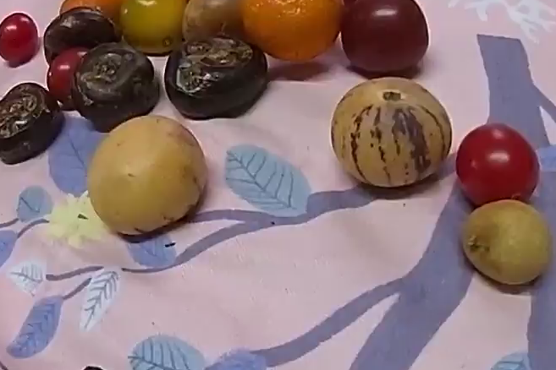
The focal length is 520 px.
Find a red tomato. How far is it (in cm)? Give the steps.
Position in the image: (497, 163)
Endpoints: (456, 169), (537, 157)
Span in pixels = √((537 - 456)² + (169 - 157)²) = 82 px
Actual span ≈ 2.8 cm
Distance from the camera = focal length · actual span / span in pixels = 520 · 2.8 / 82 = 17.8 cm
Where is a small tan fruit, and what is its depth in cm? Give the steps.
Position in the image: (506, 239)
Endpoints: (507, 200), (507, 285)
Span in pixels = 285 - 200 = 85 px
Actual span ≈ 2.6 cm
Distance from the camera = focal length · actual span / span in pixels = 520 · 2.6 / 85 = 15.9 cm
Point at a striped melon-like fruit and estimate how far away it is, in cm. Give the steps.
Position in the image: (388, 128)
Endpoints: (332, 132), (452, 132)
Span in pixels = 452 - 332 = 120 px
Actual span ≈ 4.1 cm
Distance from the camera = focal length · actual span / span in pixels = 520 · 4.1 / 120 = 17.8 cm
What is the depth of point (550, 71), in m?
0.232
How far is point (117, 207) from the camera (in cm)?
17.1
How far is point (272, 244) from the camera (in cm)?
17.8
